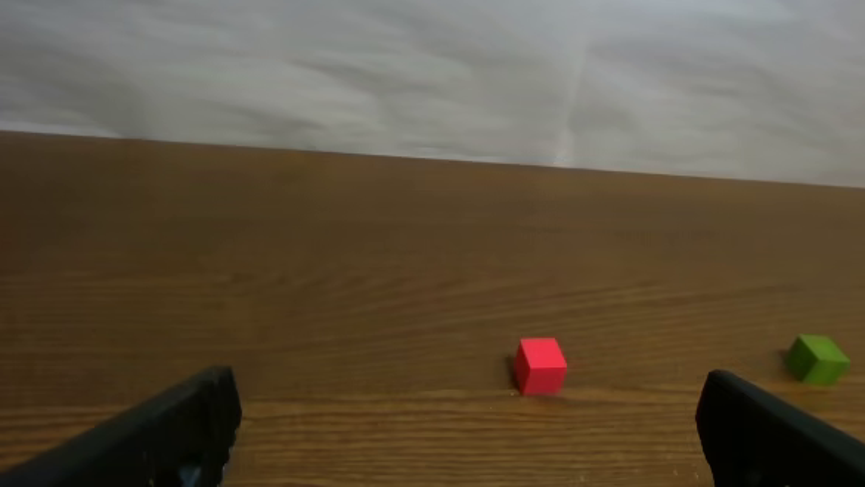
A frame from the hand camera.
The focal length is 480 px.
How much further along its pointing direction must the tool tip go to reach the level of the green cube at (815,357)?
212 mm
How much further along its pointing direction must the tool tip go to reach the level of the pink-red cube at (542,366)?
168 mm
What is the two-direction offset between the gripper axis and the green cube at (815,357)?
right: 261 mm; down: 176 mm
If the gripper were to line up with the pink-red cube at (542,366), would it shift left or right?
right
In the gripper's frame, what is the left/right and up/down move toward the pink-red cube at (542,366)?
right: 47 mm; down: 148 mm
